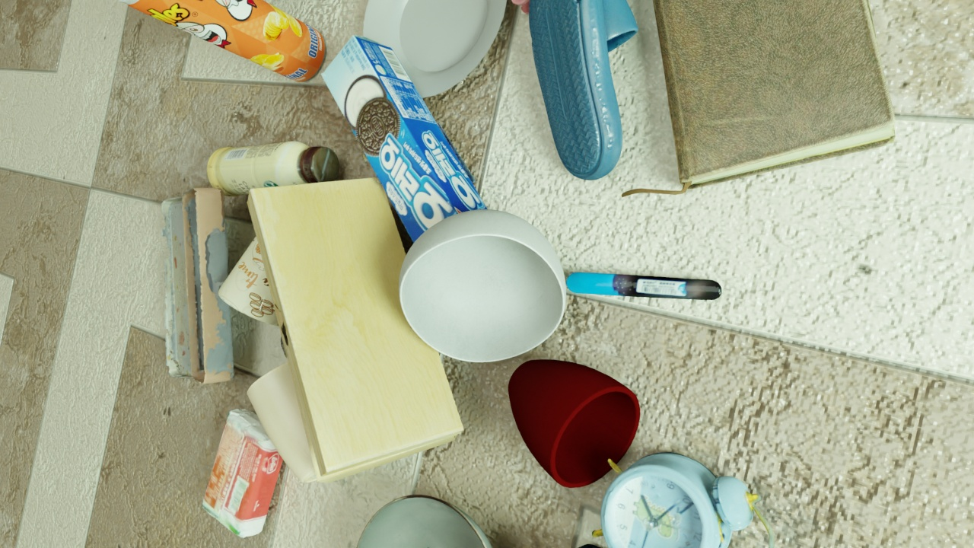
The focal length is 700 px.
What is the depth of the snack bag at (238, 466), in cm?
75.3
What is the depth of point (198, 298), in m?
0.776
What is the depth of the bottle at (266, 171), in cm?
76.3
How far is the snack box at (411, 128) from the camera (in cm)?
64.9
